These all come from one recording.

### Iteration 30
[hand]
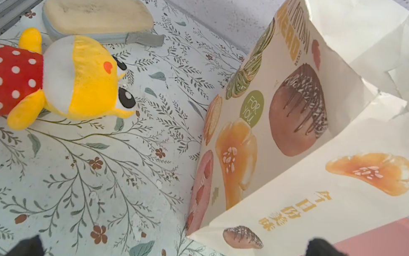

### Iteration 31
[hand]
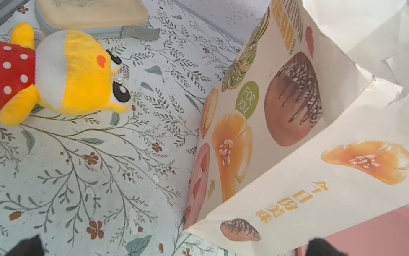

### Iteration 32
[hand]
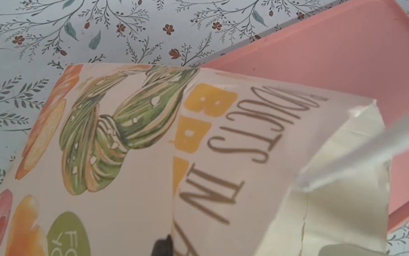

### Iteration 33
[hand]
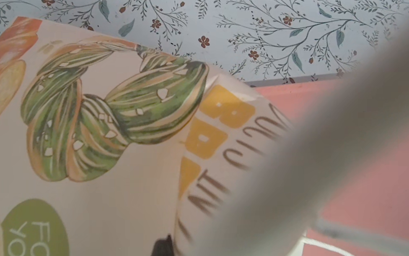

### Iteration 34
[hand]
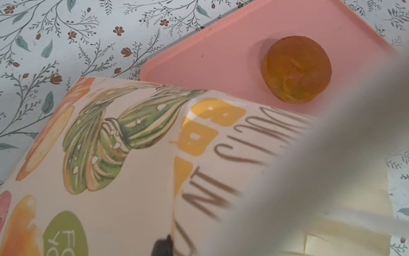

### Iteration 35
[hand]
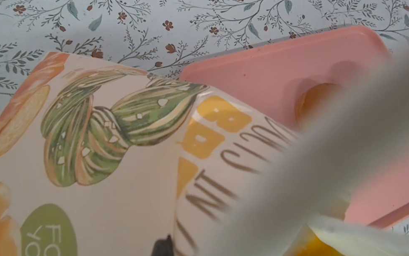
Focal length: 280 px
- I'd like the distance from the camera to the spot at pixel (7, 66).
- About 33.0 cm.
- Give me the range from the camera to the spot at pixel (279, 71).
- It's about 44.3 cm away.
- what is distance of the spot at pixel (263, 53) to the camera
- The spot at pixel (263, 53) sits about 44.4 cm away.
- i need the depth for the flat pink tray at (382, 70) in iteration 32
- It's roughly 44.4 cm from the lens.
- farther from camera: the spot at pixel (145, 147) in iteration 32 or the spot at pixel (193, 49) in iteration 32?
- Looks like the spot at pixel (193, 49) in iteration 32.
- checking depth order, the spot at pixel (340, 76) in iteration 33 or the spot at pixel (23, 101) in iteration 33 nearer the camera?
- The nearer one is the spot at pixel (23, 101) in iteration 33.
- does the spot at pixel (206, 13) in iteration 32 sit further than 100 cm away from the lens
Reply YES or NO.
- NO
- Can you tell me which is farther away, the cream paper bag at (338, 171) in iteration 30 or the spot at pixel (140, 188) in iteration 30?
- The spot at pixel (140, 188) in iteration 30, I'd say.
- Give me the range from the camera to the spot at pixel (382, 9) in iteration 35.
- Close to 57.0 cm.
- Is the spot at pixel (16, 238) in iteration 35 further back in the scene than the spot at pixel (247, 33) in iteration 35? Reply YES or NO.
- NO
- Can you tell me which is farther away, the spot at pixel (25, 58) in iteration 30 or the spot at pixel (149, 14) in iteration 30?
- The spot at pixel (149, 14) in iteration 30 is the farther one.
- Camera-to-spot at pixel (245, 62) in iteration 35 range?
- 43.1 cm from the camera.
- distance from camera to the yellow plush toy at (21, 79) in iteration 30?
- Close to 27.3 cm.
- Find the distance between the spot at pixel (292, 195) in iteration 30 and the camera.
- Around 26.1 cm.
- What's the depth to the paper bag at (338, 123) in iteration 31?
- I'd say 18.7 cm.
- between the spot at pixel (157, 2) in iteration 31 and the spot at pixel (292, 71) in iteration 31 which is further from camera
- Probably the spot at pixel (157, 2) in iteration 31.
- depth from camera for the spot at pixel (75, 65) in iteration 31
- Depth: 28.5 cm.
